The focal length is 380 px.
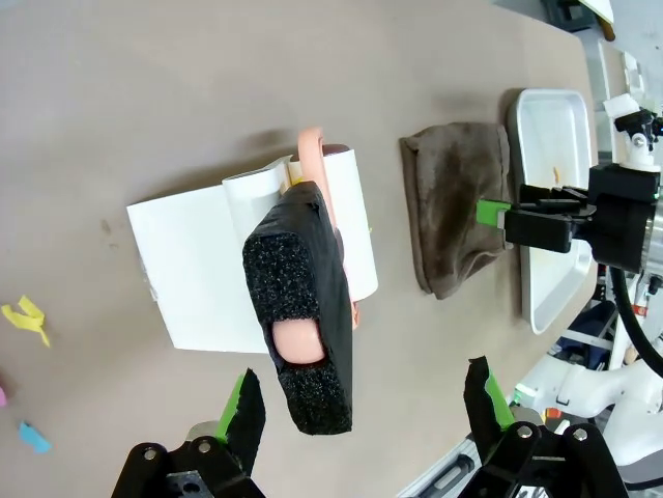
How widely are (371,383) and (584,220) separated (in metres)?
0.250

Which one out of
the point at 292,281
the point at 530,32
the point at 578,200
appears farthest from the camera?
the point at 530,32

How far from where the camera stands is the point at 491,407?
100 mm

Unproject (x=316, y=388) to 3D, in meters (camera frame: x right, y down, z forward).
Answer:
(-0.005, 0.046, 0.125)

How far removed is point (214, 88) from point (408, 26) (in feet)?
0.690

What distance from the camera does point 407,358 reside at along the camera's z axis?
0.383 m

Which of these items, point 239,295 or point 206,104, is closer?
point 239,295

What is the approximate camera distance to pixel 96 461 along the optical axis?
0.707 feet

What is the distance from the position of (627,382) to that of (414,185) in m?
0.716

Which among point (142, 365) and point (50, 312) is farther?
point (142, 365)

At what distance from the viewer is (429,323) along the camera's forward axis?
394 mm

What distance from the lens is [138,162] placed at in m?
0.214

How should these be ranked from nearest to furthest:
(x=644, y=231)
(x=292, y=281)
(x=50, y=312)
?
1. (x=292, y=281)
2. (x=50, y=312)
3. (x=644, y=231)

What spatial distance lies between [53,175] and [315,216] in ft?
0.573

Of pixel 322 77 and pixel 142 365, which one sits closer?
pixel 142 365

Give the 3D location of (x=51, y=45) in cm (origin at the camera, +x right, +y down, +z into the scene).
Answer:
(-17.9, -13.3, 16.4)

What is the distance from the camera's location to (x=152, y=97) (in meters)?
0.211

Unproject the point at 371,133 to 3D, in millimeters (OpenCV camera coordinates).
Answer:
(34, -105, 314)

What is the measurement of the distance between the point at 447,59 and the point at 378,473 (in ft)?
1.558

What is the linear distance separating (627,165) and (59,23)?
0.431 metres

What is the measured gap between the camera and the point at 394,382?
0.378 meters

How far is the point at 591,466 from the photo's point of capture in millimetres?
66

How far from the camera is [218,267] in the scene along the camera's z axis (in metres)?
0.202
